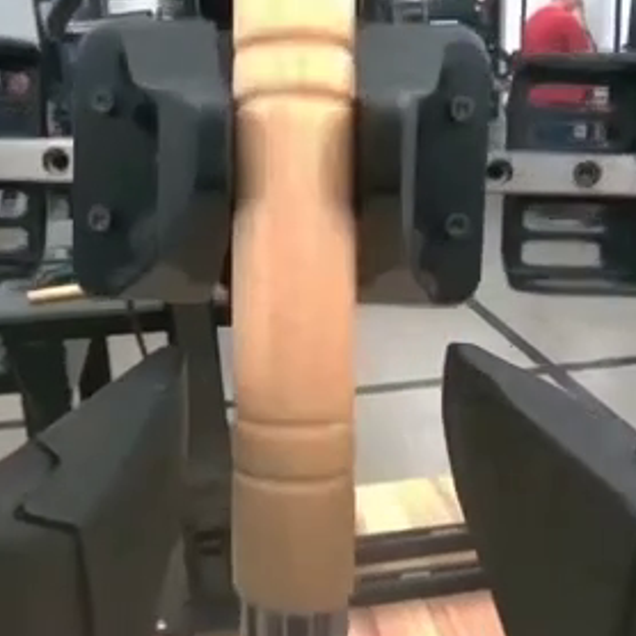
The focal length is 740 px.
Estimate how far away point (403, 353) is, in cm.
334.2
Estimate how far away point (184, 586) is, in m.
0.649
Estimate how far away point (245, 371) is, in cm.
9.9
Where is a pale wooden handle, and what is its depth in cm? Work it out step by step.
Position in the image: (293, 257)
Opposite edges: (234, 252), (355, 252)
Apparent size = 355 - 234 = 121 px
Actual size: about 1.6 cm
Distance = focal length * actual size / apparent size = 740 * 1.6 / 121 = 9.8 cm
